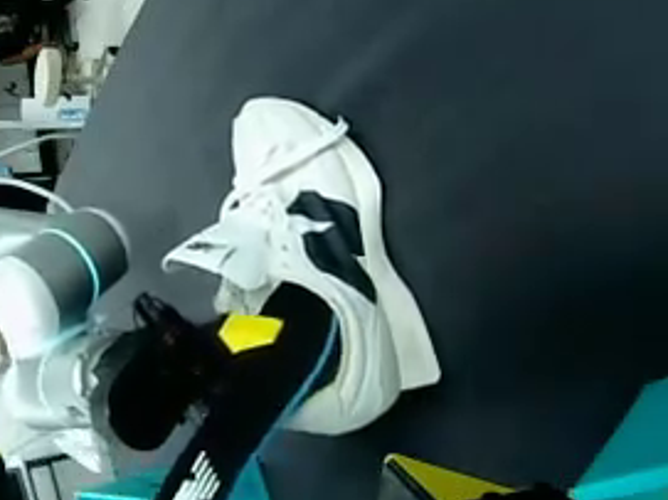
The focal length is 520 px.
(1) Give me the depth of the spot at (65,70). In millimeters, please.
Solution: I'd estimate 2815 millimeters.
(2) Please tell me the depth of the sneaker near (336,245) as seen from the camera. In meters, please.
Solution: Estimated at 0.377 meters.
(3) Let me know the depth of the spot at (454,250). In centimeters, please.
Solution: It's roughly 36.9 centimeters from the lens.
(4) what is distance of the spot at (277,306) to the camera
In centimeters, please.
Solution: I'd say 37.3 centimeters.
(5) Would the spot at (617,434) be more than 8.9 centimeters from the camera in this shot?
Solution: Yes
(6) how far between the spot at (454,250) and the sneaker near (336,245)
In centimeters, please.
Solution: It's about 8.6 centimeters.
